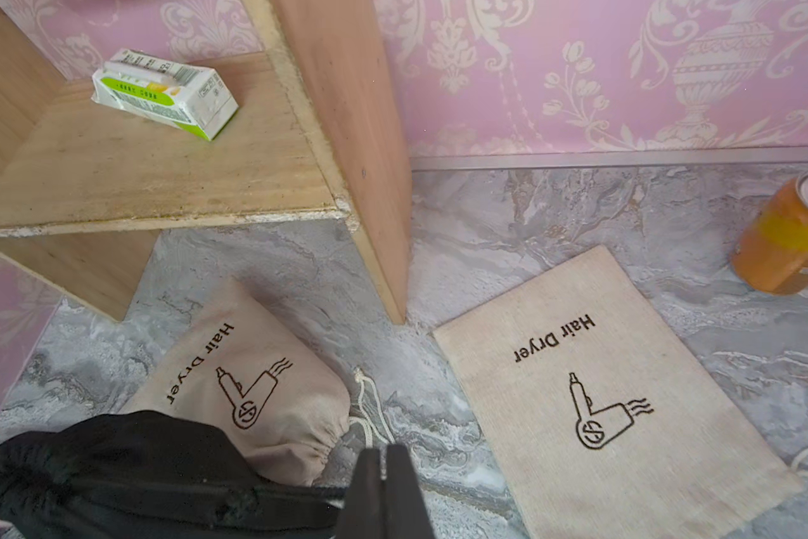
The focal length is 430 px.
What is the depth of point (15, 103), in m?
0.450
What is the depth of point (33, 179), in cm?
41.8
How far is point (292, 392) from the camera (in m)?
0.408
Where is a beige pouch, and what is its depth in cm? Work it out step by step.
Location: (636, 464)
Opposite edges: (505, 474), (705, 370)
Apparent size = sqrt((705 - 505)^2 + (474 - 370)^2) = 225 px
Physical size ≈ 20.5 cm
Distance from the camera = focal length * physical size / apparent size = 430 * 20.5 / 225 = 39.2 cm
